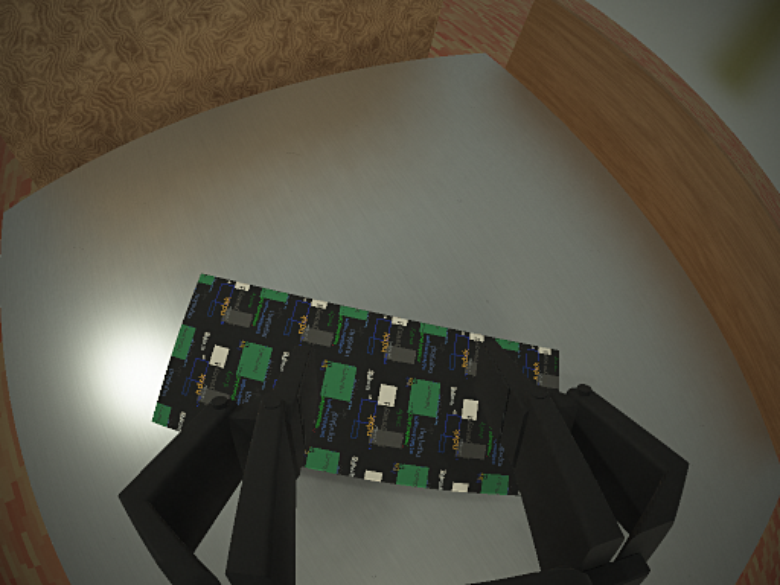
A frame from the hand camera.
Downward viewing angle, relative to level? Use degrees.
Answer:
63
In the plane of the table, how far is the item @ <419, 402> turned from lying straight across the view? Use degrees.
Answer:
9
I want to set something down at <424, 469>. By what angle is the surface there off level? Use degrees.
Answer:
0
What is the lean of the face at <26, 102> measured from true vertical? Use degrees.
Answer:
0
